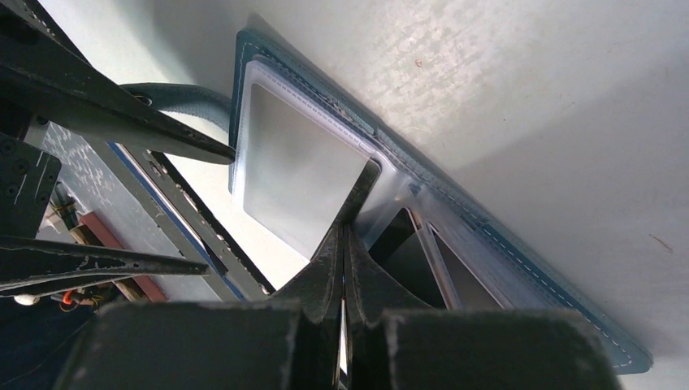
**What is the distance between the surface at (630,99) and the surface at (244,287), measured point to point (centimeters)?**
28.6 cm

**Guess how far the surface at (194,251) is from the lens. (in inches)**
12.5 in

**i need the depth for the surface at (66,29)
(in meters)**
0.221 m

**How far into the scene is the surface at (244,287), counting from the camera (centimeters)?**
29.6 cm

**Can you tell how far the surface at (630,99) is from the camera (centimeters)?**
6.7 cm

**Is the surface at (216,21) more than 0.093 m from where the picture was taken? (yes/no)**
yes

